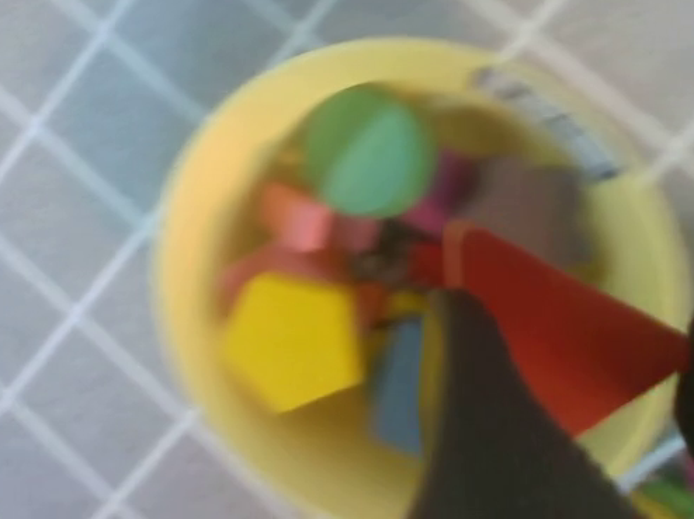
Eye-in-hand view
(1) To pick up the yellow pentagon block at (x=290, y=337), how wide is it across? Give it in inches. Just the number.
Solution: 1.3
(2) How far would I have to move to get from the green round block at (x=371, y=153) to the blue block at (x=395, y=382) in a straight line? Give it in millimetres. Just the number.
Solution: 57
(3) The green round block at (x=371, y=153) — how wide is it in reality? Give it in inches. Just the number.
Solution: 1.4
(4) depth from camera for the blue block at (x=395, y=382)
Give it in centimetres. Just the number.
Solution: 20.9
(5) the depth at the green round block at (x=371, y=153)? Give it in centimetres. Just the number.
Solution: 21.2
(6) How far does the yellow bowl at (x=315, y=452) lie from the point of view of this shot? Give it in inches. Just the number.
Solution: 8.6
